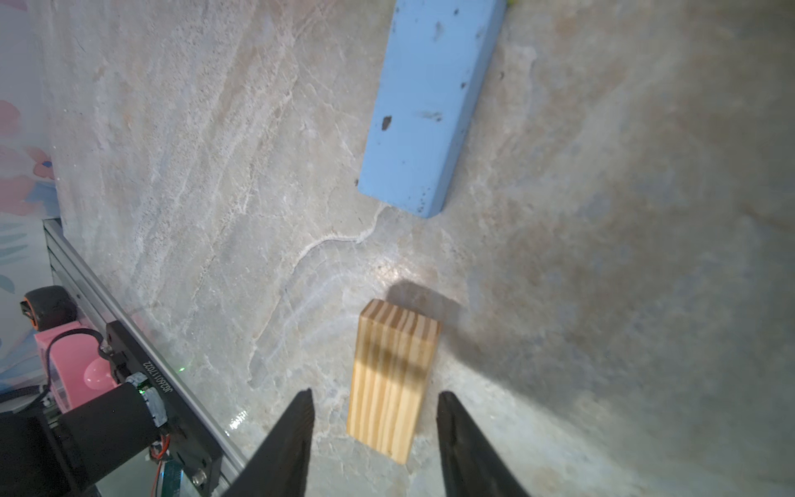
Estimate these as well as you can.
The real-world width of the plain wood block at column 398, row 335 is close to 3.0 cm.
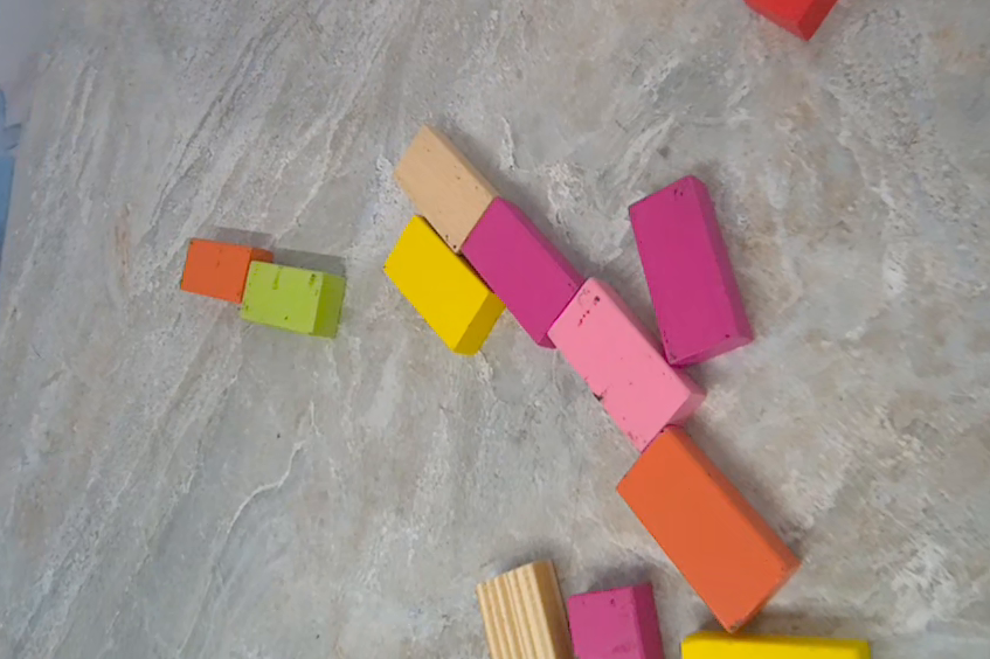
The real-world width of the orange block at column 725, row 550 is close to 3.3 cm.
